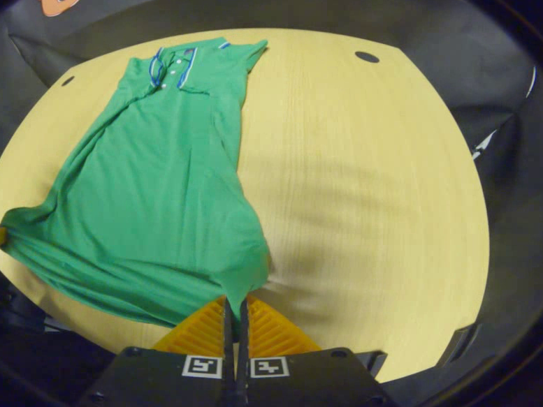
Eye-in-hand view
The estimated distance from the surface at (x=89, y=301) to the wooden table seen at (x=364, y=181) is 34 centimeters.
The surface at (x=233, y=87) appears at a camera distance of 28 centimeters.
Along the camera's viewing axis, the green polo shirt seen at (x=153, y=187) is 22 centimeters out.
The distance between the lens and the wooden table seen at (x=364, y=181) is 23 centimeters.
The range from the camera to the surface at (x=283, y=359) is 7 centimeters.
Straight-line distance, the green polo shirt seen at (x=153, y=187) to the surface at (x=233, y=87): 20 centimeters.
